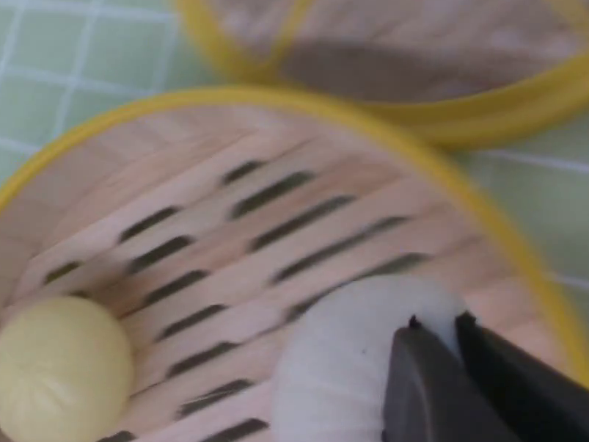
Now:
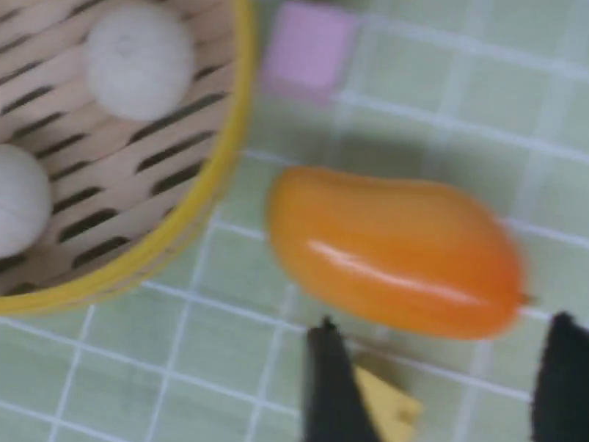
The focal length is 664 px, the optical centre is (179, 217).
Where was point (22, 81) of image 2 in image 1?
[221, 412]
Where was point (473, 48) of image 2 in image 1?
out of view
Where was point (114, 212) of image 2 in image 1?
out of view
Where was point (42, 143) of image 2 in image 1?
out of view
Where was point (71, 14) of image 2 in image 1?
[285, 319]
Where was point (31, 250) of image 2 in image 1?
out of view
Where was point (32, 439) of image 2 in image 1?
out of view
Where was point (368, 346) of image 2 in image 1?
out of view
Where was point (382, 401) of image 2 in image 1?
out of view
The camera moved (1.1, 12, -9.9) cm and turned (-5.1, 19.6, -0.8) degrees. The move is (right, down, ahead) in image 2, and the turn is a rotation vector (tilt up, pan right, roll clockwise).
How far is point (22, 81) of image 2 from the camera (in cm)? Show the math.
Match in image 1: (221, 412)
Lens distortion: small
With the camera's turn undone = (221, 412) rotated by (5.1, -19.6, 0.8) degrees = (-12, 354)
Shift in y = 354 - 81 = 273 px
Pixels from centre = 354 - 217 = 137 px
Depth = (focal length · move down - pixels from centre · move ahead) / shift = (664 · 12 - 137 · (-9.9)) / 273 = (7968 - (-1356.3)) / 273 = 9324.3 / 273 = 34.2 cm
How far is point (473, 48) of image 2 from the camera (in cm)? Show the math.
Match in image 1: out of view, so can't triangulate
Estimated depth ≈ 35.4 cm
